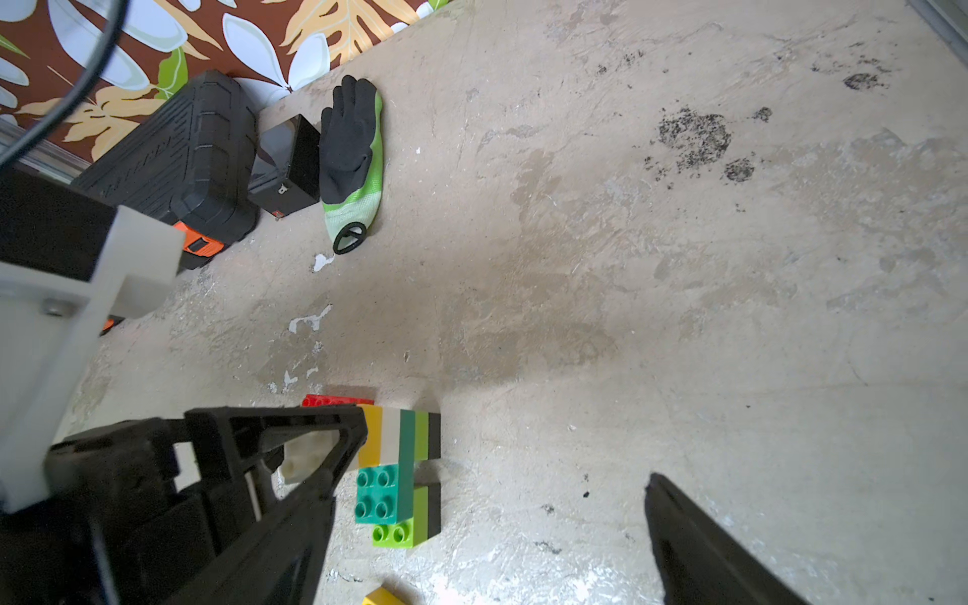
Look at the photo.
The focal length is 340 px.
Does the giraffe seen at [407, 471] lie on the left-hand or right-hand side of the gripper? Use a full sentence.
The giraffe seen at [407, 471] is positioned to the gripper's left.

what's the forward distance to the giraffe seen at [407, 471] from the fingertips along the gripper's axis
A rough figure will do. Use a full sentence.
Along the tool axis, the giraffe seen at [407, 471] sits beyond the tool tip by 9 cm.

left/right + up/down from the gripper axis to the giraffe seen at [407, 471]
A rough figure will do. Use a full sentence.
Aligning the claw with the giraffe seen at [407, 471] in the gripper's own frame takes 5 cm to the left and 11 cm down.

